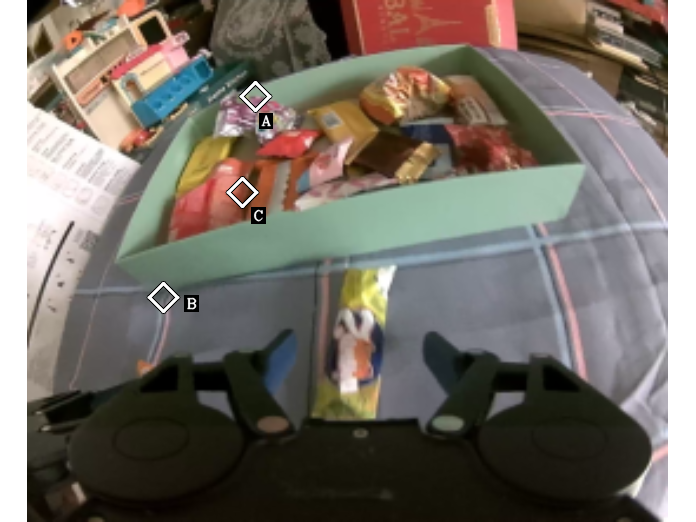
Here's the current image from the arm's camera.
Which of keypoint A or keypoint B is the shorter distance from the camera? I'd say keypoint B.
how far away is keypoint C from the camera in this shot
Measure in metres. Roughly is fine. Looks like 0.26 m.
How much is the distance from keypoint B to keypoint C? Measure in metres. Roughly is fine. I get 0.13 m.
